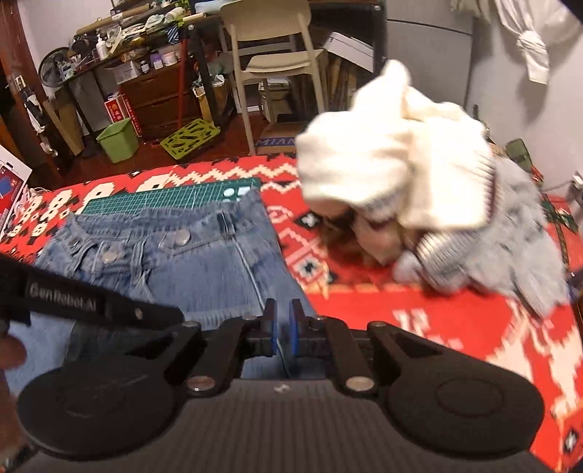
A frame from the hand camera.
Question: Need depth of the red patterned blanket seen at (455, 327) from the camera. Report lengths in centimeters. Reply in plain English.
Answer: That's 17.2 cm.

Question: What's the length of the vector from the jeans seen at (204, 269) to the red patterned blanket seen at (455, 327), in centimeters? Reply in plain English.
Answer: I'd say 21.9 cm.

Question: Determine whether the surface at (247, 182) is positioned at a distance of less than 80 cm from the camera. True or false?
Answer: True.

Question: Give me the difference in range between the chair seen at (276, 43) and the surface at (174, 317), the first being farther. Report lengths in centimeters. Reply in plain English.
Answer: By about 119.3 cm.

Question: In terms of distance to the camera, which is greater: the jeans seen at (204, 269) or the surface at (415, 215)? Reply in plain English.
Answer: The jeans seen at (204, 269) is more distant.

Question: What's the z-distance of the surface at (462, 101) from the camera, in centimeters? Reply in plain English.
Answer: Looks like 114.4 cm.

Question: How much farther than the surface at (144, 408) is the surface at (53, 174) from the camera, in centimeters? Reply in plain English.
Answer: 145.9 cm farther.

